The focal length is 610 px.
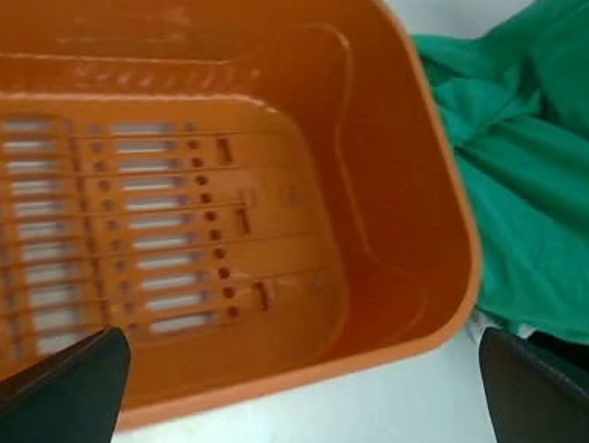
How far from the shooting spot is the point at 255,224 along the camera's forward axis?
0.502 m

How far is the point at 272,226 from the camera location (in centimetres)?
50.8

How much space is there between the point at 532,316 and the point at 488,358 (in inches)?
16.15

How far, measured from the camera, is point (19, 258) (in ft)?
1.365

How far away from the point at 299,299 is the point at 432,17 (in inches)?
16.29

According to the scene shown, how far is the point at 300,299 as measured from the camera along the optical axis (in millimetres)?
494

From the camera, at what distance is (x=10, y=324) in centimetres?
39.8

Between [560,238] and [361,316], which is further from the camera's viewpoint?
[560,238]

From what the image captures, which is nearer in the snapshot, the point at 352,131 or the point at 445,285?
the point at 445,285

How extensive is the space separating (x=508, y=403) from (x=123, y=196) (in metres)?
0.387

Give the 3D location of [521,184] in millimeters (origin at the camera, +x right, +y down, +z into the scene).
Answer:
(214, -35, 574)

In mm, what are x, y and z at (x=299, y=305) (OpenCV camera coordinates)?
(4, 68, 491)

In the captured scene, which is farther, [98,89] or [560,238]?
[560,238]

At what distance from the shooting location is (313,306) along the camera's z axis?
1.626 ft

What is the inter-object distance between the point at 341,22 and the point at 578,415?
0.406 meters

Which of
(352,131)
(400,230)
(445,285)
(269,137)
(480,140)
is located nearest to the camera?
(445,285)

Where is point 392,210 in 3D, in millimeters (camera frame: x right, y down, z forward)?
(74, -8, 460)

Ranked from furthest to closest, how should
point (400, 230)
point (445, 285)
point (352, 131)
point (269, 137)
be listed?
point (269, 137)
point (352, 131)
point (400, 230)
point (445, 285)

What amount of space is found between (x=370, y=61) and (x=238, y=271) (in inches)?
7.40

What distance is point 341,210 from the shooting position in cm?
51.4

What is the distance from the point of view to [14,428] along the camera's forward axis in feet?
0.305

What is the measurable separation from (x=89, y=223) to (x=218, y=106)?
0.500 ft

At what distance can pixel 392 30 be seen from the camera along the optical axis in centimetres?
43.9
